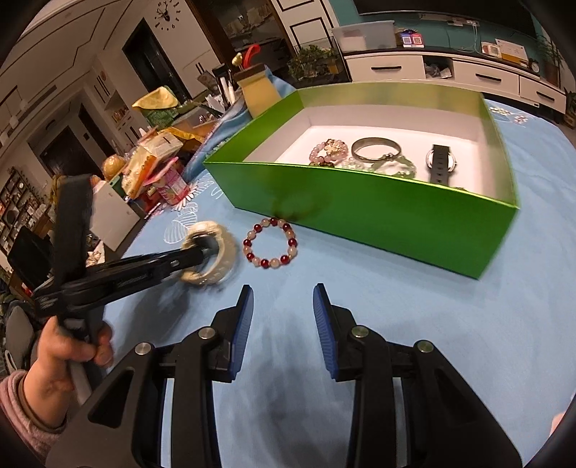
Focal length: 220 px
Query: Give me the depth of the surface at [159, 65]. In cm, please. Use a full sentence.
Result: From where the picture was taken, the surface at [159, 65] is about 236.3 cm away.
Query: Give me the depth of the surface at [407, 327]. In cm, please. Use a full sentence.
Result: From where the picture was taken, the surface at [407, 327] is about 11.9 cm away.
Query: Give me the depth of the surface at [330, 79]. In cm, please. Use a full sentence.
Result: From where the picture was taken, the surface at [330, 79] is about 136.4 cm away.
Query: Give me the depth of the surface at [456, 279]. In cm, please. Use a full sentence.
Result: From where the picture was taken, the surface at [456, 279] is about 12.1 cm away.
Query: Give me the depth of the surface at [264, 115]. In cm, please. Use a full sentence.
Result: From where the picture was taken, the surface at [264, 115] is about 27.0 cm away.
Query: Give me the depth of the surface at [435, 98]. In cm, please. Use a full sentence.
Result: From where the picture was taken, the surface at [435, 98] is about 18.3 cm away.
